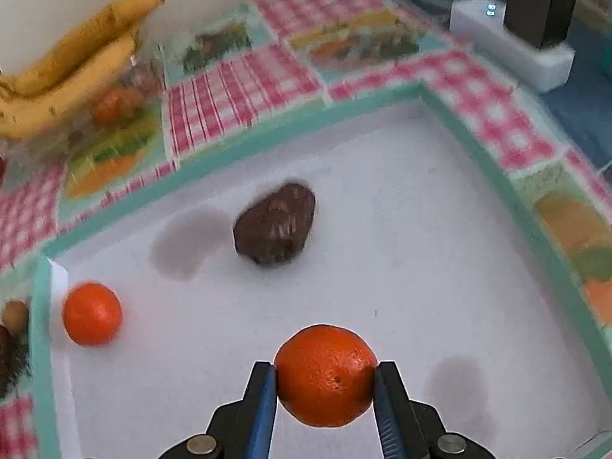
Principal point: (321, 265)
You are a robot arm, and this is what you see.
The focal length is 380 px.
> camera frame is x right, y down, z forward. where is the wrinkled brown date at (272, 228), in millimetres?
(-24, -23, 188)
